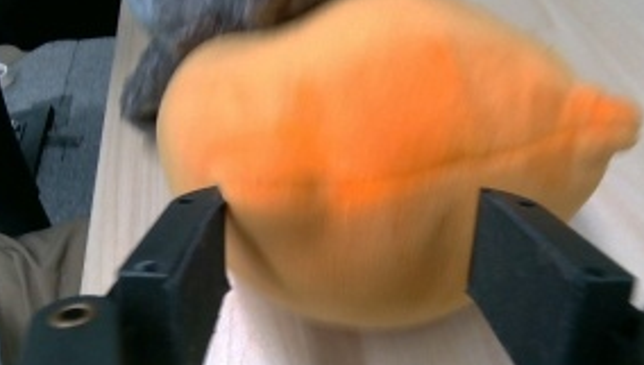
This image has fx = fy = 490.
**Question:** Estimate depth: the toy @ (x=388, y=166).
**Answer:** approx. 10.2 cm

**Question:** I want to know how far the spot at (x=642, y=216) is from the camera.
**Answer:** approx. 19.4 cm

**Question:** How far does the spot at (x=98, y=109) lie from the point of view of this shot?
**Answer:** approx. 135.3 cm

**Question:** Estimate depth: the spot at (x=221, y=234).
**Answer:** approx. 9.6 cm

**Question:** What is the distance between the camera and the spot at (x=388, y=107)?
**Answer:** approx. 10.4 cm

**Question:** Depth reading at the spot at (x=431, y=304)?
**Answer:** approx. 12.7 cm

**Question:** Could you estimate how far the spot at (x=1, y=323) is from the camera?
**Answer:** approx. 26.9 cm

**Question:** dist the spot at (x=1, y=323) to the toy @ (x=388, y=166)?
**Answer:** approx. 27.0 cm

